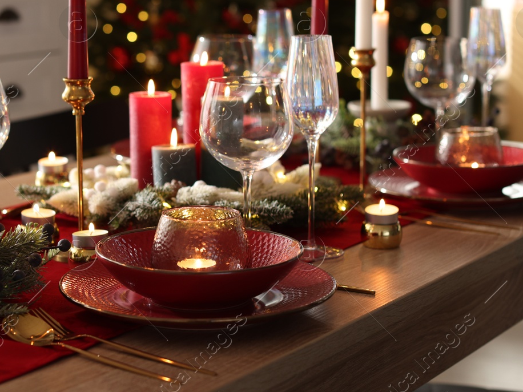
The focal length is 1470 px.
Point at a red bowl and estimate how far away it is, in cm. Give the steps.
Location: (198, 283)
Opposite edges: (99, 259), (289, 271)
Span in the image = √((289 − 99)² + (271 − 259)²) = 190 px
True span ≈ 17.7 cm
Depth = focal length × true span ÷ span in the image = 1470 × 17.7 ÷ 190 = 136.9 cm
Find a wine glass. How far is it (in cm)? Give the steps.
Location: (312, 111)
Opposite edges: (310, 34), (316, 257)
Span in the image = √((316 − 310)² + (257 − 34)²) = 223 px
True span ≈ 25.1 cm
Depth = focal length × true span ÷ span in the image = 1470 × 25.1 ÷ 223 = 165.5 cm
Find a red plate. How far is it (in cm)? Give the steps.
Location: (147, 312)
Opposite edges: (67, 298), (330, 295)
Span in the image = √((330 − 67)² + (298 − 295)²) = 263 px
True span ≈ 25.4 cm
Depth = focal length × true span ÷ span in the image = 1470 × 25.4 ÷ 263 = 142.0 cm
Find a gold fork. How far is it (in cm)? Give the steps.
Location: (112, 344)
Opposite edges: (30, 312), (216, 375)
Span in the image = √((216 − 30)² + (375 − 312)²) = 196 px
True span ≈ 18.5 cm
Depth = focal length × true span ÷ span in the image = 1470 × 18.5 ÷ 196 = 138.8 cm
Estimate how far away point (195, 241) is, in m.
1.384
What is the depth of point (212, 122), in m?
1.541
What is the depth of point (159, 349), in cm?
135.0
